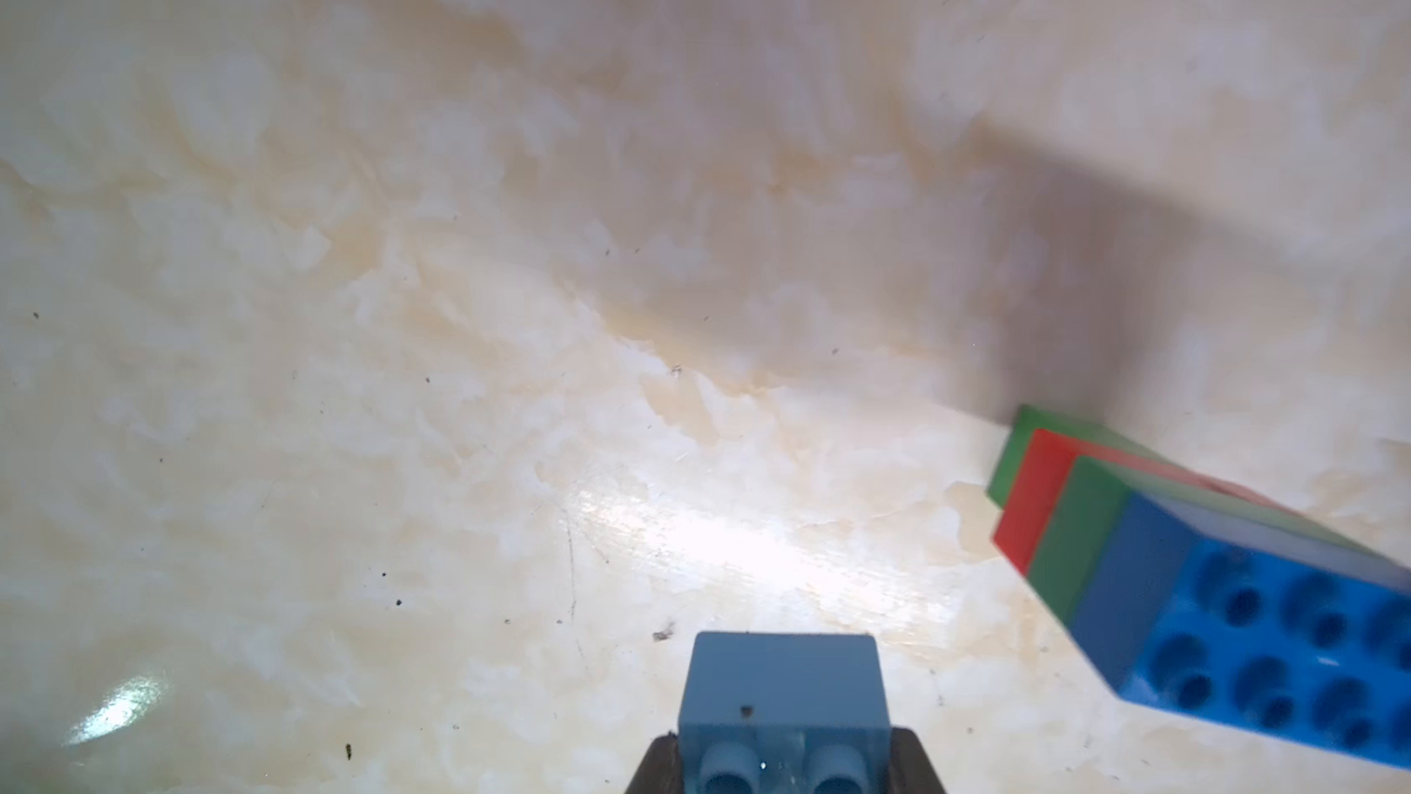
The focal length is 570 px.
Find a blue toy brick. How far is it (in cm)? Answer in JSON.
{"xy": [786, 718], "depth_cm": 8.5}
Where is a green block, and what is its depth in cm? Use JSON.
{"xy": [1100, 483], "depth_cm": 11.6}
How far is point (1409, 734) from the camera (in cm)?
10.0
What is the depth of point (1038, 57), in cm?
15.3
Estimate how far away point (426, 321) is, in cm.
16.4
